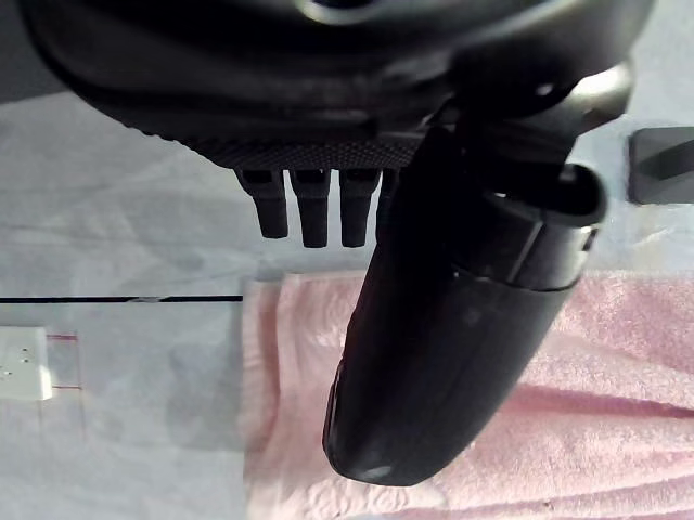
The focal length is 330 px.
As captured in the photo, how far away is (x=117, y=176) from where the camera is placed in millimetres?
285

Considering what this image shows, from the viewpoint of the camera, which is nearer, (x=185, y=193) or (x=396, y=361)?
(x=396, y=361)

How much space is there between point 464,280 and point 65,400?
41.7 centimetres

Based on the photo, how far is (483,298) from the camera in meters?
0.05

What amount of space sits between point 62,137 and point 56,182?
0.134ft

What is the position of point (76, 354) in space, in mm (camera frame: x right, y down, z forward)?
(-268, 77, 306)

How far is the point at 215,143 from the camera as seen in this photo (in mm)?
64

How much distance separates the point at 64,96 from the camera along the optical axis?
29.1 cm

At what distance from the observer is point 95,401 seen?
1.000 ft

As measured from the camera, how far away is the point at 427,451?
67mm

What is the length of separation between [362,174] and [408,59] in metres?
0.07

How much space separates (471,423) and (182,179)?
11.52 inches

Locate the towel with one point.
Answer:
(607,412)

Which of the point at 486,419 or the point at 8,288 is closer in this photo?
the point at 486,419

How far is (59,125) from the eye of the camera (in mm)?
293

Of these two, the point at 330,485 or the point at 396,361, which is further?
the point at 330,485

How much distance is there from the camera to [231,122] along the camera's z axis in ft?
0.18

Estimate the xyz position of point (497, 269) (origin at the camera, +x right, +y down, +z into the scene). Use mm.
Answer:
(18, 0, 45)
